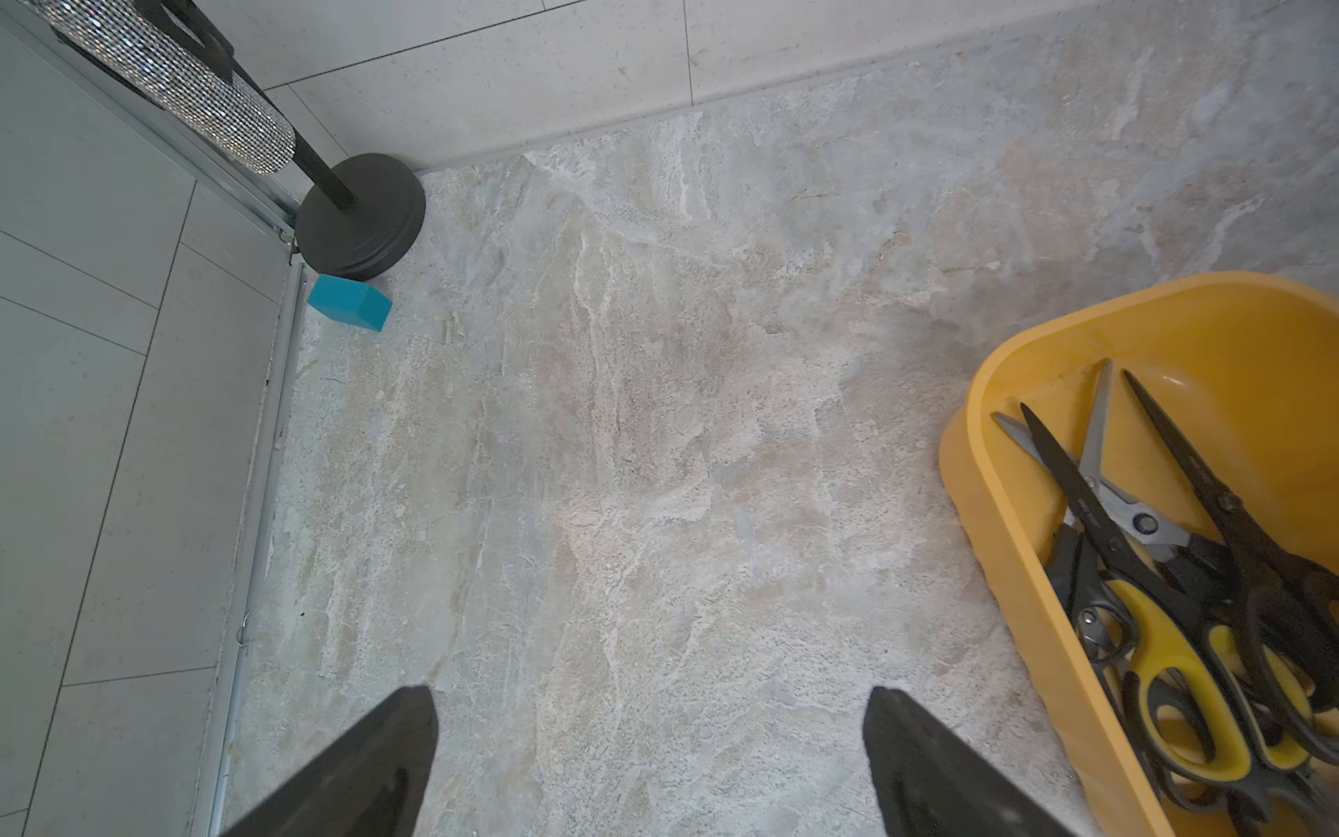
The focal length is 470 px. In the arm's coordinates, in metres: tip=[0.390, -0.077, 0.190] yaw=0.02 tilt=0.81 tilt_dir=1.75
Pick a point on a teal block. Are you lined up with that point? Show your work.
Teal block: at (346, 300)
Going straight down, the gripper lands at: (705, 638)
Error right in the picture ≈ -0.262 m
Error up in the picture ≈ 0.221 m
Picture right, in the arm's axes = (cos(yaw), sin(yaw)) = (cos(0.02), sin(0.02)) = (1.000, 0.020)
Picture up, in the arm's axes = (-sin(yaw), cos(yaw)) = (-0.020, 1.000)
Move = error right · picture right + error up · picture up = -0.262 · (1.000, 0.020) + 0.221 · (-0.020, 1.000) = (-0.266, 0.216) m
Target = tip + move = (0.390, -0.077) + (-0.266, 0.216) = (0.124, 0.139) m
Distance to move = √((-0.266)² + 0.216²) = 0.343 m
Lined up (within 0.02 m)? 0.343 ≥ 0.02, so no
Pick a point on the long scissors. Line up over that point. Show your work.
Long scissors: at (1188, 640)
Going straight down, the gripper lands at: (705, 638)
Error right in the picture ≈ 0.222 m
Error up in the picture ≈ 0.004 m
Picture right, in the arm's axes = (cos(yaw), sin(yaw)) = (cos(0.02), sin(0.02)) = (1.000, 0.020)
Picture up, in the arm's axes = (-sin(yaw), cos(yaw)) = (-0.020, 1.000)
Move = error right · picture right + error up · picture up = 0.222 · (1.000, 0.020) + 0.004 · (-0.020, 1.000) = (0.222, 0.008) m
Target = tip + move = (0.390, -0.077) + (0.222, 0.008) = (0.612, -0.069) m
Distance to move = √(0.222² + 0.008²) = 0.222 m
Lined up before the move (within 0.02 m)? 0.222 ≥ 0.02, so no
